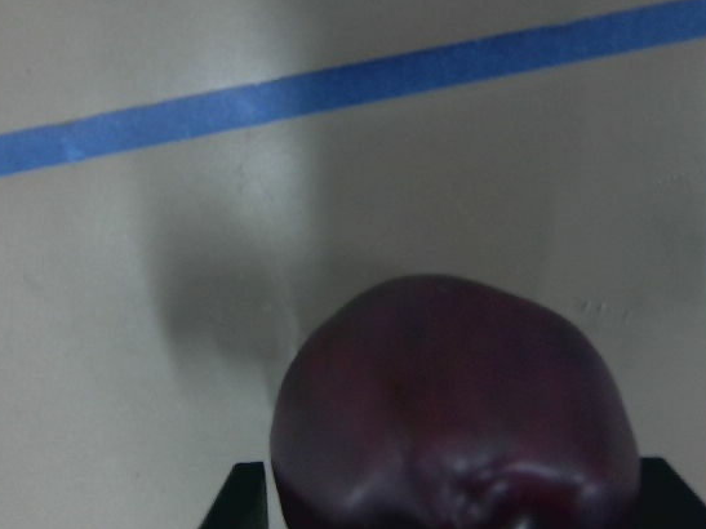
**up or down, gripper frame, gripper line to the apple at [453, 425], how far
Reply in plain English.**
In the tool frame, the up-or-down offset from the tool line to the apple at [453, 425] is 0.029 m up.

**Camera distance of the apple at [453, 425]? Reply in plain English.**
The distance between the lens and the apple at [453, 425] is 0.119 m.

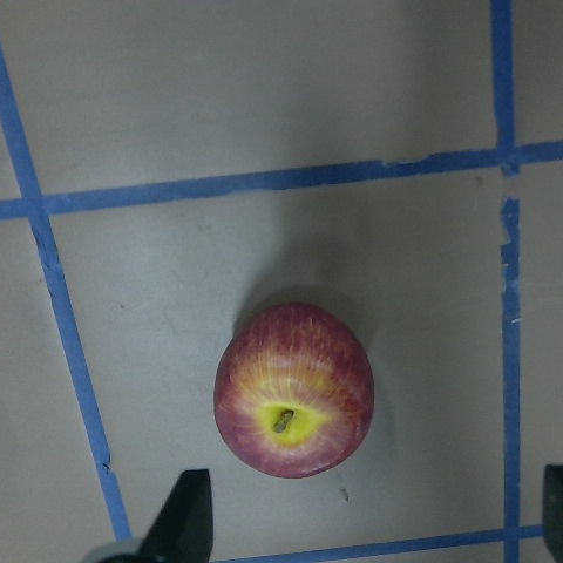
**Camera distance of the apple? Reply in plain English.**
The distance between the lens and the apple is 0.245 m.

